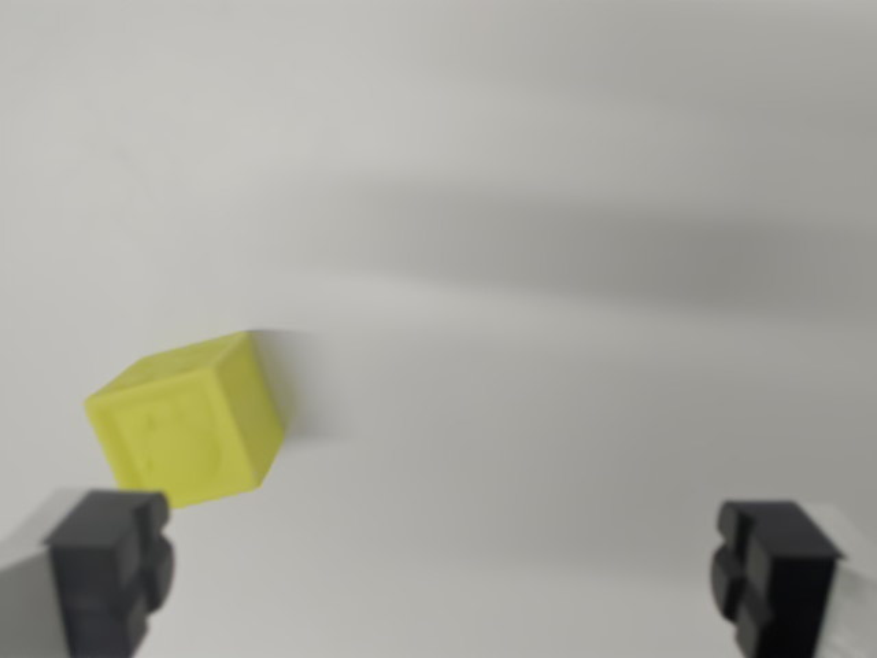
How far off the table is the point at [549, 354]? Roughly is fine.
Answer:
0 mm
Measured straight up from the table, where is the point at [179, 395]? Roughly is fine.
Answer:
51 mm
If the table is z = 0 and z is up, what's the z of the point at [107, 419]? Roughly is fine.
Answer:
53 mm
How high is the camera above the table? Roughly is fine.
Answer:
305 mm
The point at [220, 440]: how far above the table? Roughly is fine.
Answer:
51 mm
